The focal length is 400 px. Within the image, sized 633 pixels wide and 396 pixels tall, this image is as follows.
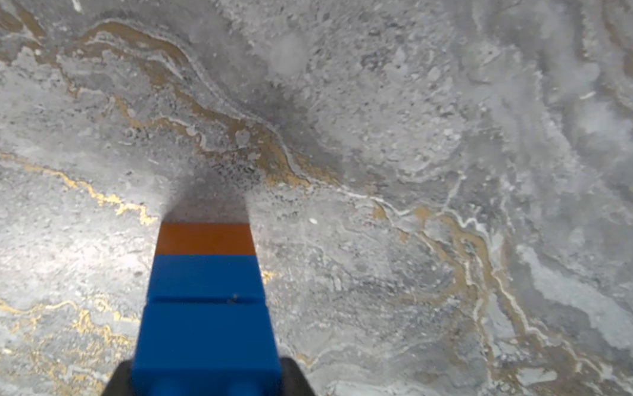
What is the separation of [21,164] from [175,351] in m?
0.08

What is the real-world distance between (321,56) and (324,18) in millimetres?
11

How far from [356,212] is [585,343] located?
11.1 cm

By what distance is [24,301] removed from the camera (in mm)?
129

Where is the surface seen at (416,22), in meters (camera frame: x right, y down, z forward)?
(0.029, -0.051, 0.131)

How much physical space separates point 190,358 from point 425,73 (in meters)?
0.11

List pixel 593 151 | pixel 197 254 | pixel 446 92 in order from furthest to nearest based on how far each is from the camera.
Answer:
pixel 593 151
pixel 446 92
pixel 197 254

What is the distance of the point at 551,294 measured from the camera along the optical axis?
184 millimetres

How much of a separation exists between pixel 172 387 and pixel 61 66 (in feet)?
0.30

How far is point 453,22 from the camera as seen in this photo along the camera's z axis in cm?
13.4

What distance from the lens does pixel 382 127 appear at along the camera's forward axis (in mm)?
141

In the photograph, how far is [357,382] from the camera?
7.05 inches

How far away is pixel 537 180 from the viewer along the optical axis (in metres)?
0.16

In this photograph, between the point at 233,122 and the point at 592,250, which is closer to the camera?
the point at 233,122

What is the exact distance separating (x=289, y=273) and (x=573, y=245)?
10.4 cm

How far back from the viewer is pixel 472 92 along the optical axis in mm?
145

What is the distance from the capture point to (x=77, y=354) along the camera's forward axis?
0.14 m

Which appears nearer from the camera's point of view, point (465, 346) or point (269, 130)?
point (269, 130)

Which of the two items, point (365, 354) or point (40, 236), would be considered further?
point (365, 354)

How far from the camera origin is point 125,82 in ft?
0.37

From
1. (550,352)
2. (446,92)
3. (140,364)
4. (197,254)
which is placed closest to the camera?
(140,364)

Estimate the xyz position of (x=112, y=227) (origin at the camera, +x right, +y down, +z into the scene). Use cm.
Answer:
(-7.0, 1.0, 12.8)

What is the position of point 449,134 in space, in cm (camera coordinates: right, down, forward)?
(4.2, -2.0, 14.8)
